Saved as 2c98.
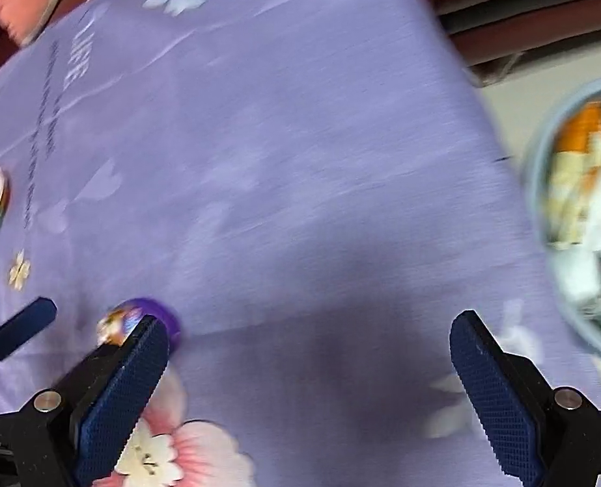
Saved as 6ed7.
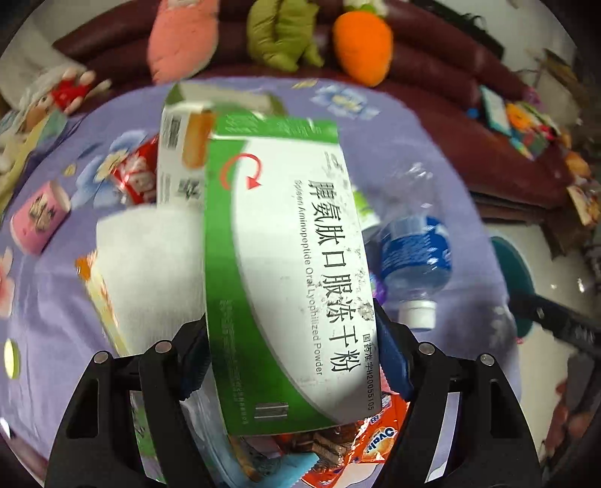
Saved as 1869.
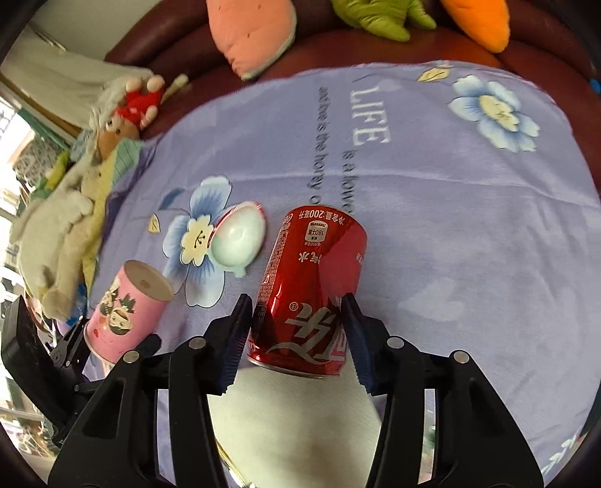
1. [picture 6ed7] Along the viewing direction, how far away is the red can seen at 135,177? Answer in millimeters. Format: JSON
{"estimate_mm": 176}
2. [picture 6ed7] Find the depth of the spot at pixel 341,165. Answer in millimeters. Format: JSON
{"estimate_mm": 114}
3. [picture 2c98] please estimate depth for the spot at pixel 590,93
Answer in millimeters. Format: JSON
{"estimate_mm": 240}
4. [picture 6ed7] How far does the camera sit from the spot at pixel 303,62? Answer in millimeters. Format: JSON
{"estimate_mm": 619}
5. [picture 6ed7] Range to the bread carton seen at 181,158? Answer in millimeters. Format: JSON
{"estimate_mm": 147}
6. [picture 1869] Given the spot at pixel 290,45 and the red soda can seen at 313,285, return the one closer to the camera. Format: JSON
{"estimate": "red soda can seen at 313,285"}
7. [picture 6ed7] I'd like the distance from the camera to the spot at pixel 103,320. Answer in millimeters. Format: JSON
{"estimate_mm": 118}
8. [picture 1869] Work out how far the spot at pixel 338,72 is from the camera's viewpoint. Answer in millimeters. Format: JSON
{"estimate_mm": 268}
